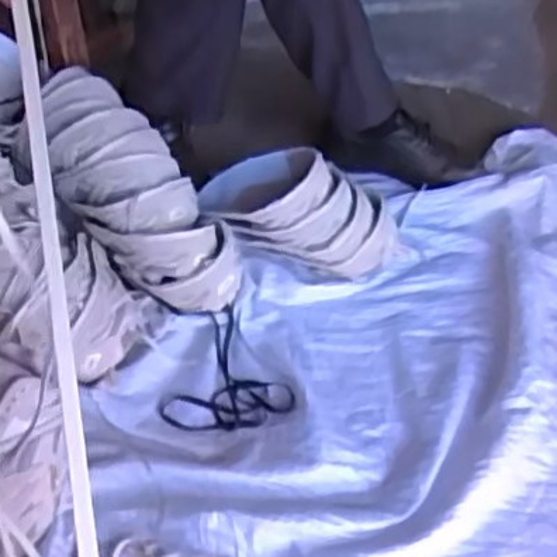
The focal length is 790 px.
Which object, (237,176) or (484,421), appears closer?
(484,421)

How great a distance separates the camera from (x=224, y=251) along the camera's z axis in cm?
101.8

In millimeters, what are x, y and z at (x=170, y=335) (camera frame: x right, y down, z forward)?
(-139, 73, 1045)

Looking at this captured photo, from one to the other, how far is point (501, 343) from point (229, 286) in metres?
0.360

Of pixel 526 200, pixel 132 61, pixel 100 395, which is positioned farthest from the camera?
pixel 526 200

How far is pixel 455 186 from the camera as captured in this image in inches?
46.48

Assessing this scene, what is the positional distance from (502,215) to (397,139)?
19.4cm

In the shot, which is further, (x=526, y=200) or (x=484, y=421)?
(x=526, y=200)

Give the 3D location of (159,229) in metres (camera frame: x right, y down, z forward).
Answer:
(-0.146, -0.061, 0.981)

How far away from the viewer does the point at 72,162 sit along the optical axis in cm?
100.4

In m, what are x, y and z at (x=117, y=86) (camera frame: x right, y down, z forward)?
(-0.222, -0.265, 1.085)

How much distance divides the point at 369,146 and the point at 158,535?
2.045ft

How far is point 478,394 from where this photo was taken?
3.218 ft

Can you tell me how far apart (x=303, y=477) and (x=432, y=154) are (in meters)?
0.520

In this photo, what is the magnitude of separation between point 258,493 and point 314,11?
0.591 meters

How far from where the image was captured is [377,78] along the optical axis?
1068 millimetres

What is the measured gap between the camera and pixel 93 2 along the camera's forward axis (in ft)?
4.503

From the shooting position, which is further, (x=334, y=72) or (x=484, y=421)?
(x=334, y=72)

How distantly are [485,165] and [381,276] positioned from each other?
0.942 ft

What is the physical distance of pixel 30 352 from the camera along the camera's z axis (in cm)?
85.0

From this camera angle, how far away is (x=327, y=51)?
1.055 metres

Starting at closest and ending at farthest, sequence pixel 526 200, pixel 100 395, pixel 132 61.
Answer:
pixel 100 395
pixel 132 61
pixel 526 200

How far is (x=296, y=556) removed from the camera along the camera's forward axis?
2.883 feet
